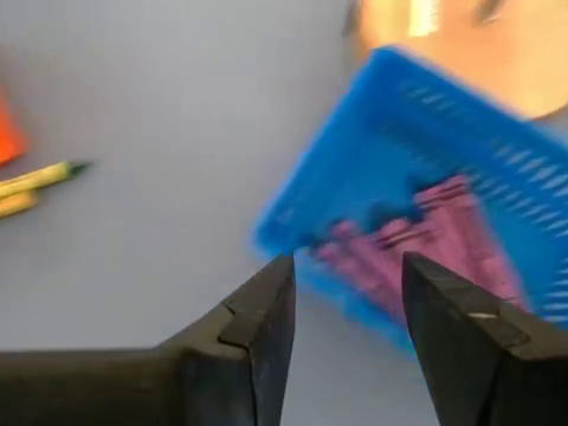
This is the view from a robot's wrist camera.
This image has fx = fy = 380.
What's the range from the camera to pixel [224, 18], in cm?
24.8
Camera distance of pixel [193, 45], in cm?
24.1
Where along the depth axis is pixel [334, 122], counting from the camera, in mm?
159
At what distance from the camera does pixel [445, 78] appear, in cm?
16.6
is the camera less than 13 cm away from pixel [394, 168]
No.
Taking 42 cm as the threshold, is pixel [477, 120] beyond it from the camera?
No.
